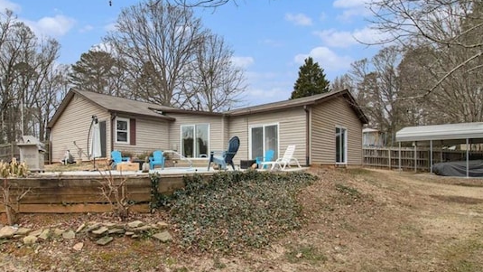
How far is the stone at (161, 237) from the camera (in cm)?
413.3
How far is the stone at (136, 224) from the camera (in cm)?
431.2
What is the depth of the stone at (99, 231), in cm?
406.1
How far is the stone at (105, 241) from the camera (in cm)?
397.1
